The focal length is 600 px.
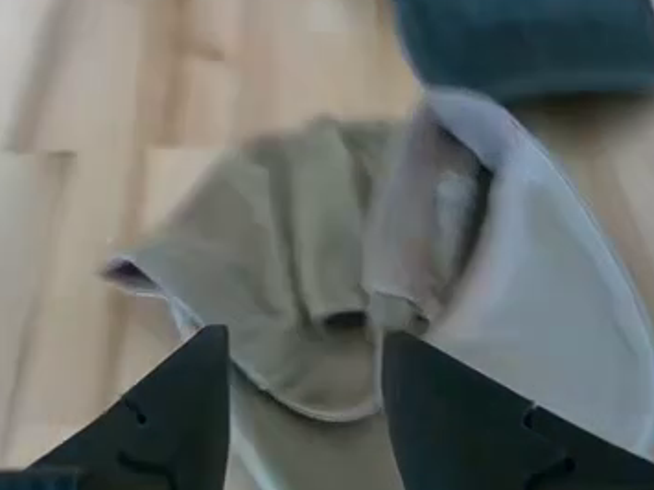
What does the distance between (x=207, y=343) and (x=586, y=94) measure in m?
0.389

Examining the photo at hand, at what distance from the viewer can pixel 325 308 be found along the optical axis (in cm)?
26.7

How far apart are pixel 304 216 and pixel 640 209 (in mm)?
203

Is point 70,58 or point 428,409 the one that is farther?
point 70,58

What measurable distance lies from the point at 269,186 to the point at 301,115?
11.0 centimetres

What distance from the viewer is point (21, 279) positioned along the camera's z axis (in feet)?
1.010

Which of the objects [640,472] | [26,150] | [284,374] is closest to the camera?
[640,472]

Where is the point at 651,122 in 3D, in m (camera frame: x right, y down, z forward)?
(0.205, -0.078, 0.404)

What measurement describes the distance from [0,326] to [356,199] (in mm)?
194

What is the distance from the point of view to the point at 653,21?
0.393 m

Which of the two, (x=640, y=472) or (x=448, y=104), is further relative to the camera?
(x=448, y=104)

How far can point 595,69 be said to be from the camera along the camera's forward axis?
0.372 meters

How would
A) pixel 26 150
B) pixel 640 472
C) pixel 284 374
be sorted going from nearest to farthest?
pixel 640 472, pixel 284 374, pixel 26 150

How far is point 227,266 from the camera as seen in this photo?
27.1 centimetres

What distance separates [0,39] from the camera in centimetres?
42.5

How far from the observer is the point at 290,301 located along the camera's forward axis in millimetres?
271

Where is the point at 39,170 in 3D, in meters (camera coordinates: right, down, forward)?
(-0.179, -0.047, 0.353)

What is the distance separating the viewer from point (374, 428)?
10.16 inches

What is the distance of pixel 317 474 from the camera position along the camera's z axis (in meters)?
0.240

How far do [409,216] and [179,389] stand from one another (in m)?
0.217

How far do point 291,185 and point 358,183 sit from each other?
1.31 inches

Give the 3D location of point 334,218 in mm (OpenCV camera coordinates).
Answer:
(3, -13, 294)

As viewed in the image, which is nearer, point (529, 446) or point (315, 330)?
point (529, 446)
